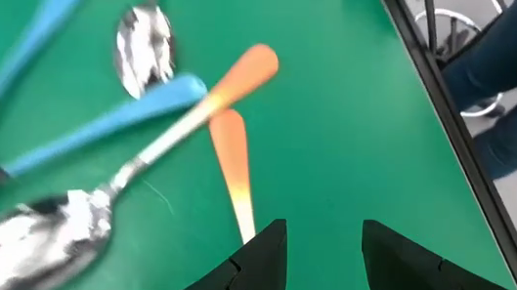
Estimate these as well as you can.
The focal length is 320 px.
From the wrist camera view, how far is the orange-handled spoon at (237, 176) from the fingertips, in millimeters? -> 89 mm
